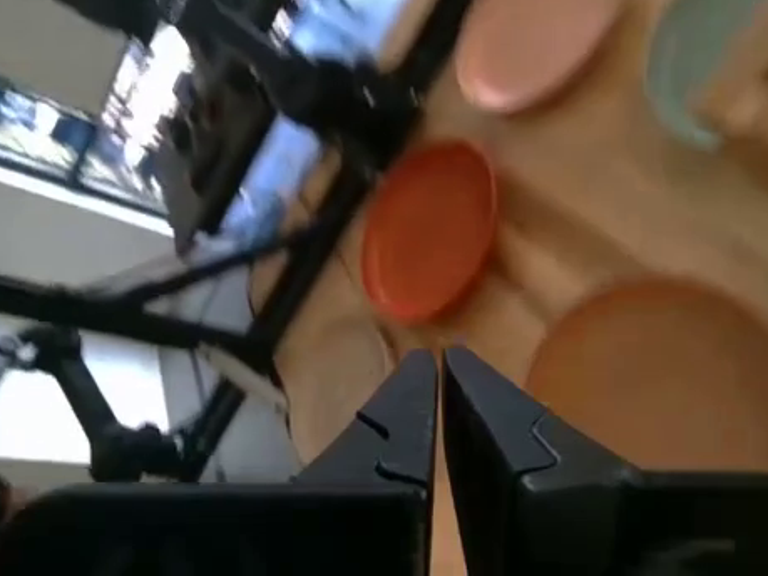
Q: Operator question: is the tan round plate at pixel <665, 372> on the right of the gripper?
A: yes
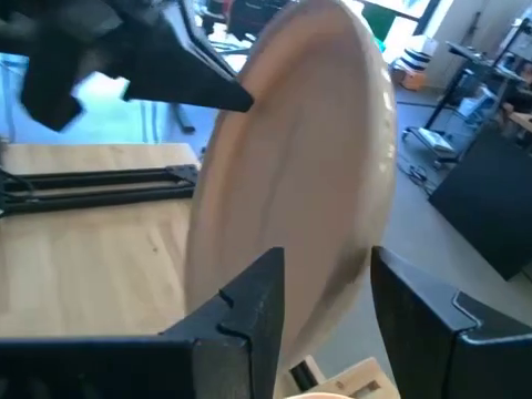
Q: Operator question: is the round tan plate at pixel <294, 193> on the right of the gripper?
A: no
